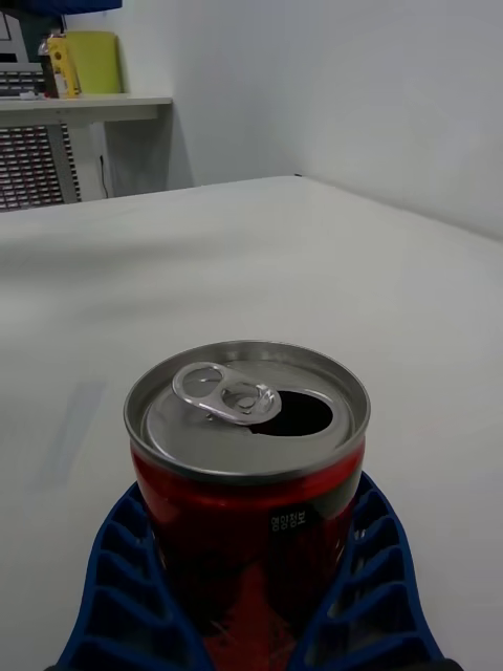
depth at the spot at pixel (x=420, y=144) (inches): 22.2
the spot at pixel (x=23, y=116) depth (inches): 47.2
extra camera distance the spot at pixel (x=368, y=268) compared to the spot at pixel (x=30, y=360) (inches): 5.2
the spot at pixel (x=383, y=317) observed depth (inches): 13.2
